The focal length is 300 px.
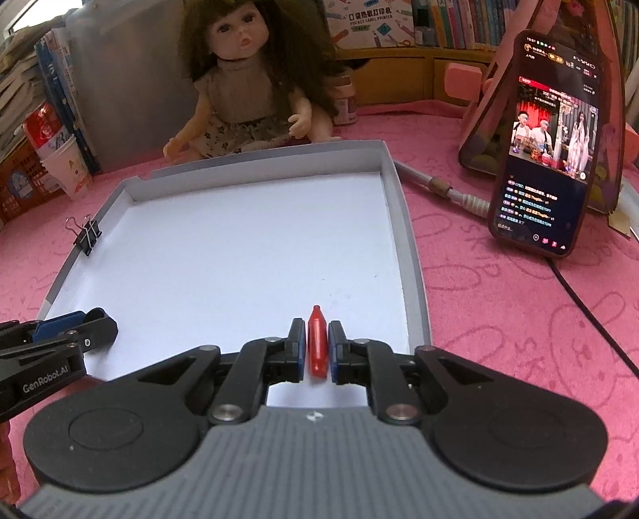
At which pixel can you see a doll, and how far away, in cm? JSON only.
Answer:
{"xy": [243, 83], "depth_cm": 29.0}

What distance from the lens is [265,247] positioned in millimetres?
233

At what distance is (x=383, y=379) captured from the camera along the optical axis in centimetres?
7.2

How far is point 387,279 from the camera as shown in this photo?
0.651ft

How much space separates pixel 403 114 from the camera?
1.208 feet

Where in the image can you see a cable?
(443, 188)

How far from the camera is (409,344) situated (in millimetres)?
165

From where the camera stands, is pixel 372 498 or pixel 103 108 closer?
pixel 372 498

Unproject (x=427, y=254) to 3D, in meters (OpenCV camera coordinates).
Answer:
(0.079, -0.003, 0.209)

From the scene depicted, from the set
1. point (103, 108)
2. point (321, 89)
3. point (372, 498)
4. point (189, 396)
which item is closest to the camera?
point (372, 498)

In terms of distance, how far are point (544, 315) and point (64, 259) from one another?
489 millimetres

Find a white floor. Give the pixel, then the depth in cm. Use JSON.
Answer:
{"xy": [359, 259], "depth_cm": 21.3}

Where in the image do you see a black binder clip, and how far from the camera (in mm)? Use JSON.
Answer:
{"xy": [89, 236], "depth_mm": 241}

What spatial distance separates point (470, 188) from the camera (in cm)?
25.0

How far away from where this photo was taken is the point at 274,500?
3.4cm

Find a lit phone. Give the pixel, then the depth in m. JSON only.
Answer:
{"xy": [548, 144], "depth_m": 0.157}

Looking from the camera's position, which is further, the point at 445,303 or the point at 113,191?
the point at 113,191

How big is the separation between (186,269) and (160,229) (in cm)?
7.4

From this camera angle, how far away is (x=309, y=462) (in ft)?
0.14

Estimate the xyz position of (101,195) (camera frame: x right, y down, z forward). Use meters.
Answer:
(-0.329, -0.096, 0.357)

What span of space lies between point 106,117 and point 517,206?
56.1cm

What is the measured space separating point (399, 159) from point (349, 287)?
0.557 feet
